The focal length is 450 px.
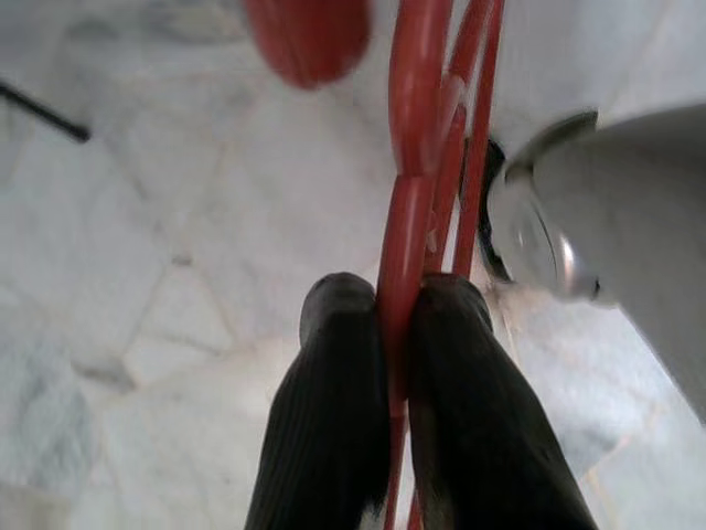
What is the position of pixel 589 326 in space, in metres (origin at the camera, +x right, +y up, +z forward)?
(0.305, -0.081, 0.591)

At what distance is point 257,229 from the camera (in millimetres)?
656

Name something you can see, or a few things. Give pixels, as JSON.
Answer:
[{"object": "red hanger", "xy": [426, 167]}]

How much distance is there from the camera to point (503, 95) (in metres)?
0.574

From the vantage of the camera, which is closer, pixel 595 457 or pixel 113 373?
pixel 595 457

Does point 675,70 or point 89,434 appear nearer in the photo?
point 675,70

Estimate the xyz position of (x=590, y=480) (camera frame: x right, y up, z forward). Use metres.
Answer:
(0.320, -0.297, 0.616)

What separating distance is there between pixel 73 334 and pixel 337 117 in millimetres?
574

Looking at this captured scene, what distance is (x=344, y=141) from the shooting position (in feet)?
2.017

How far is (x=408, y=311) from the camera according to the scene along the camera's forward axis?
77 mm

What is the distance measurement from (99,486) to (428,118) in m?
0.962

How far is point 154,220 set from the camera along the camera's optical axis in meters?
0.688

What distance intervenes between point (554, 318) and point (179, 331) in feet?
1.821

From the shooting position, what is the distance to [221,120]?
25.34 inches

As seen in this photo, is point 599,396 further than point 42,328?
No

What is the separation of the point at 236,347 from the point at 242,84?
38.6 centimetres

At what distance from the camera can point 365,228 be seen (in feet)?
2.055

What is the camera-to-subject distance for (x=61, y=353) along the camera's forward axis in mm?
769
